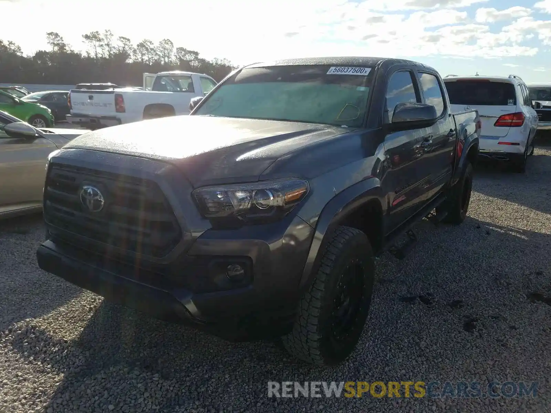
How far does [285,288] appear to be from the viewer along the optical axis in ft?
6.76

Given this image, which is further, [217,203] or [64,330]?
[64,330]

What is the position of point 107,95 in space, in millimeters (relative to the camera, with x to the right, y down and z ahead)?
(-3943, -2617, 10062)

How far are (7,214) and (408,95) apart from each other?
4.13 m

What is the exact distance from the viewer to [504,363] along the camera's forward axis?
267cm

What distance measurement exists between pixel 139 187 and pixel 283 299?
89 cm

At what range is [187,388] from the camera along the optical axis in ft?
7.71

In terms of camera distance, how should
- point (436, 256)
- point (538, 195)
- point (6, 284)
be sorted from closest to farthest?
1. point (6, 284)
2. point (436, 256)
3. point (538, 195)

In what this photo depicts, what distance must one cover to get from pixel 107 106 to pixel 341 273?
9354 millimetres

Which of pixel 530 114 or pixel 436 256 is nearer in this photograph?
pixel 436 256

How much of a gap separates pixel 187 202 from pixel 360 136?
129cm

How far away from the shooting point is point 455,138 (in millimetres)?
4629

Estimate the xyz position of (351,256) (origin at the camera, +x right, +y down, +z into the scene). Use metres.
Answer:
(0.43, 0.28, 2.42)

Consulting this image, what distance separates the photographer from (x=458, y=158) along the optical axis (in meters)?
4.82

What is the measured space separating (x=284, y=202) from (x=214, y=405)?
3.74 feet

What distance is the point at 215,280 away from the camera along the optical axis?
6.52 ft

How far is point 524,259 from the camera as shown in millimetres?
4367

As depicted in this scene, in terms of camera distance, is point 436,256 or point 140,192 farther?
point 436,256

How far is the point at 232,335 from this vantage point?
6.78 feet

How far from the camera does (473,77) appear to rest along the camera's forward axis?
27.1 feet

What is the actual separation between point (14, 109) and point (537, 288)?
14.2 meters

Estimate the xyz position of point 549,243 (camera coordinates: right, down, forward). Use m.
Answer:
(3.10, 0.42, 4.85)

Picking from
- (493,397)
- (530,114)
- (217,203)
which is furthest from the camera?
(530,114)
